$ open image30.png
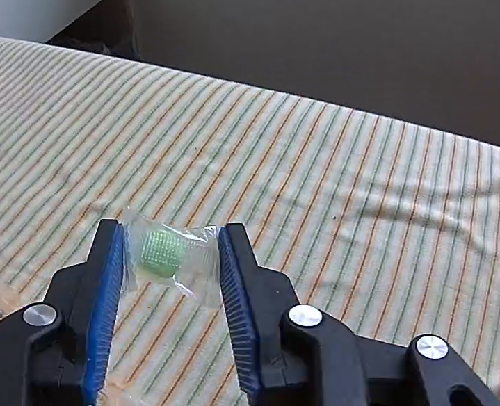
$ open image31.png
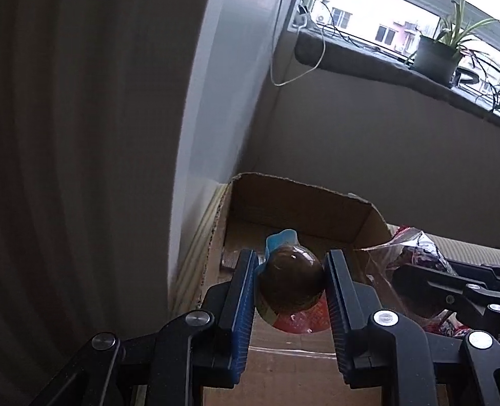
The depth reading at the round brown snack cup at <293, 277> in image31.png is 106 millimetres.
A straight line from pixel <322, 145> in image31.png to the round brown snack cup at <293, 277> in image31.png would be 738 millimetres long.
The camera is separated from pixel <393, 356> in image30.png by 79 millimetres.
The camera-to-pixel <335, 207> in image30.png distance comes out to 233 millimetres.
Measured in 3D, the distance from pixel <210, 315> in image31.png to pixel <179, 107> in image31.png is 91 millimetres.
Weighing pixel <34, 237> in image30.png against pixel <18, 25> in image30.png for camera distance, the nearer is pixel <34, 237> in image30.png.
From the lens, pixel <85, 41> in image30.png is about 761 millimetres away.
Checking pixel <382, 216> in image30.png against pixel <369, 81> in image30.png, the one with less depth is pixel <382, 216> in image30.png.
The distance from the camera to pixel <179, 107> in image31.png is 134 millimetres.
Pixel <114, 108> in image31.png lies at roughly 137 millimetres from the camera.
